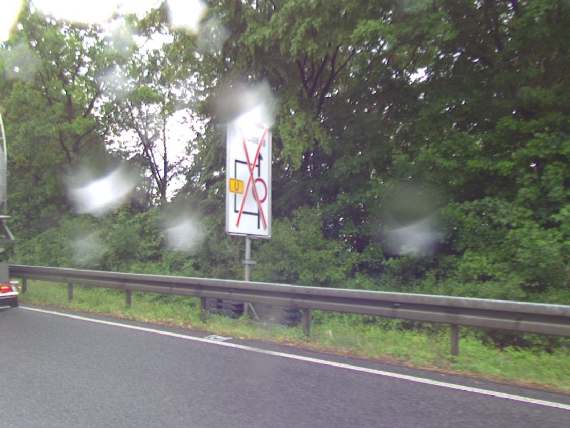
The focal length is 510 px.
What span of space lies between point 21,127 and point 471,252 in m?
8.40

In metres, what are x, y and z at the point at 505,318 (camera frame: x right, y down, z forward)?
(2.30, 1.07, 5.71)

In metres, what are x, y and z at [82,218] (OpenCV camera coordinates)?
(-6.32, 0.14, 15.40)

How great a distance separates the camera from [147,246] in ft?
43.2

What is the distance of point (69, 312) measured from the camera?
9286mm

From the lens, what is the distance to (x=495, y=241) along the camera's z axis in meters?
9.16

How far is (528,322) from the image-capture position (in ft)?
18.5

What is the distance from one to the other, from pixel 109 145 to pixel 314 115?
13.6 m

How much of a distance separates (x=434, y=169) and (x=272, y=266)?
355 cm

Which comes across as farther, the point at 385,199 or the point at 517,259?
the point at 385,199

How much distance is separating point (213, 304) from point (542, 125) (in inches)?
242

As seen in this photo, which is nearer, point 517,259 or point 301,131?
point 517,259

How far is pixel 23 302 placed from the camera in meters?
8.34

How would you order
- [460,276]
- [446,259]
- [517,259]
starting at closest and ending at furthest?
[517,259] → [460,276] → [446,259]

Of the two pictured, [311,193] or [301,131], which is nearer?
[301,131]

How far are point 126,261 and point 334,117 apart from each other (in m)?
6.34

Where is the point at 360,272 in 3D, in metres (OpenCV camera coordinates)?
(1.56, 1.19, 11.00)

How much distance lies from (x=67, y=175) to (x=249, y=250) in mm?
10122

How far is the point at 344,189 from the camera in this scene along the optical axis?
10.6 meters

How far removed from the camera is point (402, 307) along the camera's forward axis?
21.5ft

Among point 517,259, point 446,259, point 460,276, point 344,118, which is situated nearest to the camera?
point 517,259

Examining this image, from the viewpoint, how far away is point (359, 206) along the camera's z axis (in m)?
10.3

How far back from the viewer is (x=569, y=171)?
863cm
